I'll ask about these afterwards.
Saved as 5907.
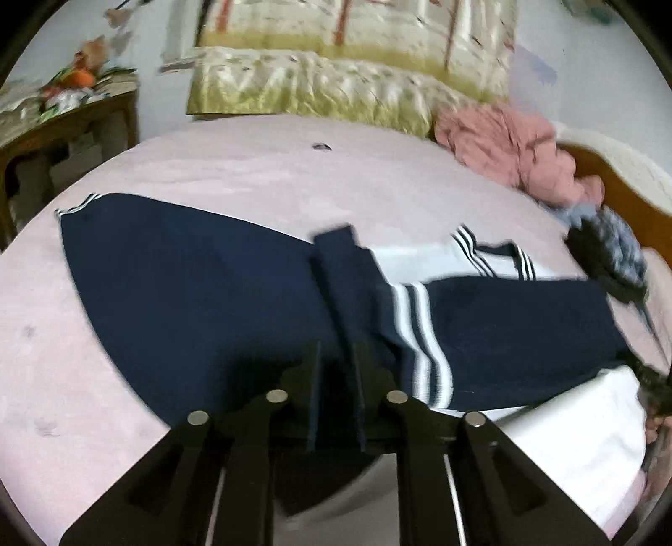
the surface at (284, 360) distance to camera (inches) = 6.6
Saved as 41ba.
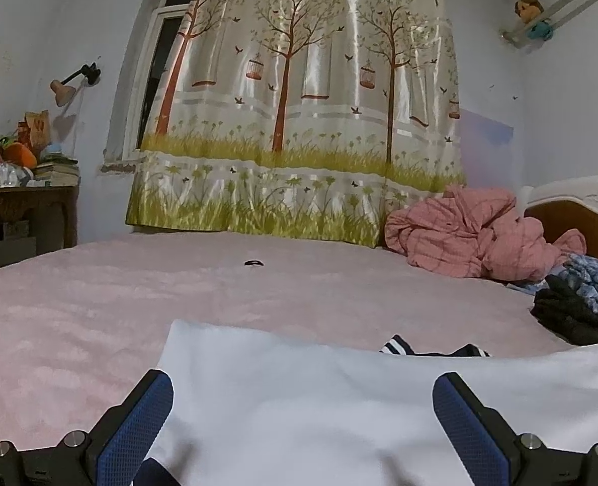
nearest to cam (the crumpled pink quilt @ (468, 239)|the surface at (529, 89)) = crumpled pink quilt @ (468, 239)
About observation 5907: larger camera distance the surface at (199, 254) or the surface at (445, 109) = surface at (445, 109)
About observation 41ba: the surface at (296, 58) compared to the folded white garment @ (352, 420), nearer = folded white garment @ (352, 420)
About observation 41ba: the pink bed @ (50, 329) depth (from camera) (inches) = 10.8
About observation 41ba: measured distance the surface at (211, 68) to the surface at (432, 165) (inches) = 42.4
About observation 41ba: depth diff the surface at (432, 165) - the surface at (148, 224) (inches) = 7.4
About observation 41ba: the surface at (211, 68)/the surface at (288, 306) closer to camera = surface at (288, 306)
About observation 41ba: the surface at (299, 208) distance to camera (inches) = 52.6
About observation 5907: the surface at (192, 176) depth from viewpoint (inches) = 15.5
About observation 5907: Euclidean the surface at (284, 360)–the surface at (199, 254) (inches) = 5.5
